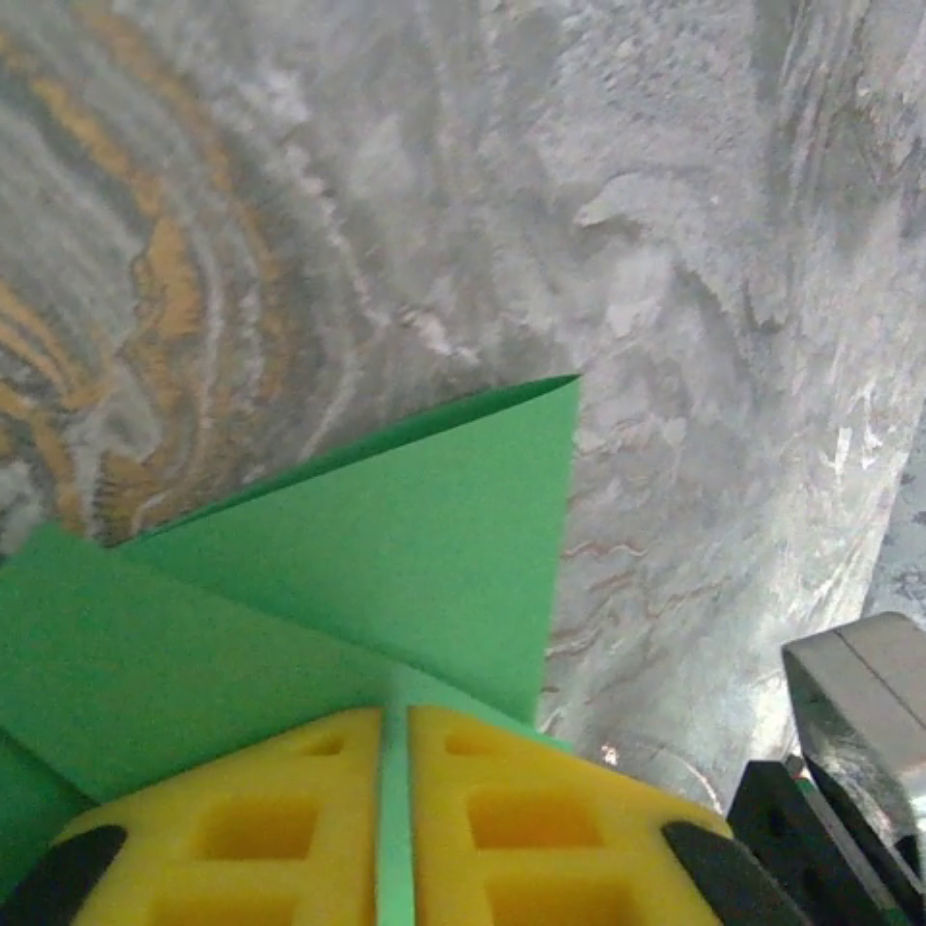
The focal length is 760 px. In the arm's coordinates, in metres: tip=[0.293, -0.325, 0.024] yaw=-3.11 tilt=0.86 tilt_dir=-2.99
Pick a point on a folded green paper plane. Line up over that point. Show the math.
Folded green paper plane: at (332, 599)
Going straight down, the gripper lands at: (339, 717)
Offset right in the picture ≈ -0.005 m
Offset up in the picture ≈ 0.022 m
Picture right, in the arm's axes = (cos(yaw), sin(yaw)) = (cos(-3.11), sin(-3.11)) = (-1.000, -0.032)
Picture up, in the arm's axes = (-sin(yaw), cos(yaw)) = (0.032, -1.000)
Move = offset right × picture right + offset up × picture up = -0.005 × (-1.000, -0.032) + 0.022 × (0.032, -1.000) = (0.006, -0.022) m
Target = tip + move = (0.293, -0.325) + (0.006, -0.022) = (0.299, -0.347) m
Length of the move = √(0.006² + (-0.022)²) = 0.023 m
Lined up before moving (within 0.02 m)? 0.023 ≥ 0.02, so no
